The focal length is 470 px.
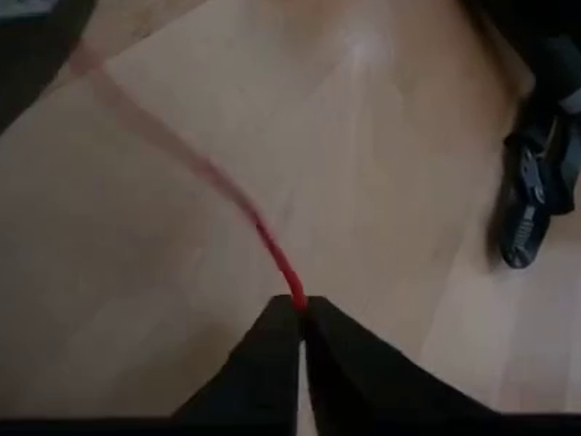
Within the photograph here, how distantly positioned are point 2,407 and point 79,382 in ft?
0.046

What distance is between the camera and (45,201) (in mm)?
98

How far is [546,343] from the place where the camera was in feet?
0.709

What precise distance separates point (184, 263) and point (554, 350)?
185mm

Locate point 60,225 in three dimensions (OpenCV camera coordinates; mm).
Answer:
(-50, 2, 98)

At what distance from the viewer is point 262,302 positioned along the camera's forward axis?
0.125m

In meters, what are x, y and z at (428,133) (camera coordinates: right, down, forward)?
(0.059, -0.036, 0.207)

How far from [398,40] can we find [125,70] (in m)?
0.138

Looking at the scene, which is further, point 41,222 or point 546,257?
point 546,257

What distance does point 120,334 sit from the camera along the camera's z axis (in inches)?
3.89

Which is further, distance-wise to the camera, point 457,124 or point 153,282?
point 457,124

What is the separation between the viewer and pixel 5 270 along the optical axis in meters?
0.089

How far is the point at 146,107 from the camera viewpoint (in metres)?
0.121

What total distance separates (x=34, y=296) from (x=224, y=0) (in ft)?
0.360

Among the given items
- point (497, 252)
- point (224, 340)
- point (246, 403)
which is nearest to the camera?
point (246, 403)

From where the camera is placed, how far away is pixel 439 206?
0.194m

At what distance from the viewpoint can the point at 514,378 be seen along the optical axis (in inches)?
7.52

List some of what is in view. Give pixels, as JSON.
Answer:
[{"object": "thin red cord", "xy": [294, 285]}]
